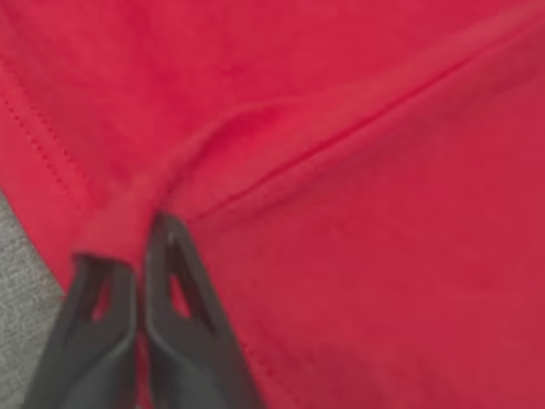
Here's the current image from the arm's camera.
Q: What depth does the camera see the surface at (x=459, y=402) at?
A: About 141 millimeters.
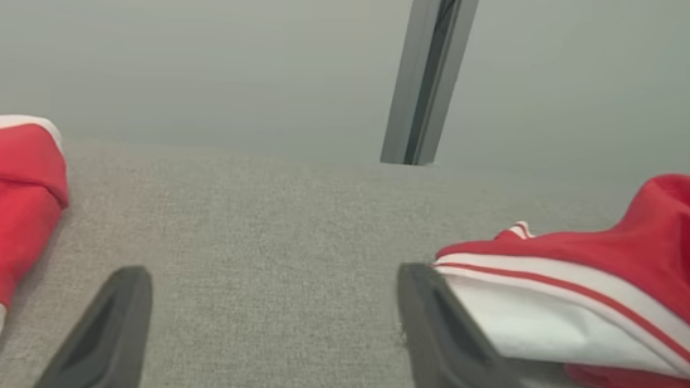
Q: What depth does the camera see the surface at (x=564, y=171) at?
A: About 814 millimeters.
